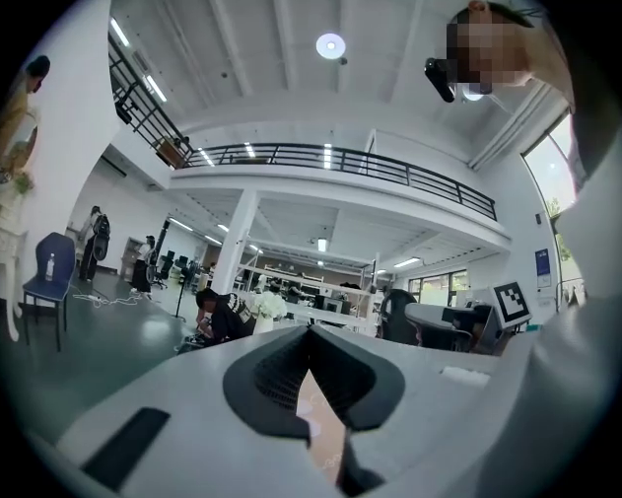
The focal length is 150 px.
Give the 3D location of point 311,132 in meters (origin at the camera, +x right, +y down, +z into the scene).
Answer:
(0.048, -4.200, 4.573)

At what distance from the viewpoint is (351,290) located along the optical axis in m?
1.838

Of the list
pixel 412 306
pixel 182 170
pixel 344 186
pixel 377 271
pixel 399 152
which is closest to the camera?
pixel 412 306

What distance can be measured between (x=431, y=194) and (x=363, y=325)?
2.292 meters

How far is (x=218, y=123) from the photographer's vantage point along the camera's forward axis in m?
3.449

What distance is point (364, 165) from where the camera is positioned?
2607 mm

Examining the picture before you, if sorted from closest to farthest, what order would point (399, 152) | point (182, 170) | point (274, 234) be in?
point (182, 170) < point (399, 152) < point (274, 234)

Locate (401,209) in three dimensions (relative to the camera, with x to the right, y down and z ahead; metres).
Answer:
(1.361, -0.593, 2.005)

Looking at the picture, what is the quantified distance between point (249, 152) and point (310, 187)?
6.548 feet

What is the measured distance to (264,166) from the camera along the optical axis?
2.267 metres

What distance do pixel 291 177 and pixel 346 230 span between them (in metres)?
1.871

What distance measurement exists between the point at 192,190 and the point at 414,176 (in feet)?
15.124

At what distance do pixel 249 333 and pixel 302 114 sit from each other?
4.790m

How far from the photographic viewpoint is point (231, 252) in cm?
195.4

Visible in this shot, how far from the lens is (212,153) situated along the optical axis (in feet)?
9.766

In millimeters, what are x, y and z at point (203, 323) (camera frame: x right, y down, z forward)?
(-1152, 808, 1292)

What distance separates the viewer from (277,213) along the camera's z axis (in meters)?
3.529

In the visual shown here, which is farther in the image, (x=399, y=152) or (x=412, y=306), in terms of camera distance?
(x=399, y=152)

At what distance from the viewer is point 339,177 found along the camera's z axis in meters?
2.099

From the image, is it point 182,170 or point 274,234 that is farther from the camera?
point 274,234

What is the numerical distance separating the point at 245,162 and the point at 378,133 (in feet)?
10.884

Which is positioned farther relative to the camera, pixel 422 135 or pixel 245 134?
pixel 245 134

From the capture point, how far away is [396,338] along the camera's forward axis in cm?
63.4
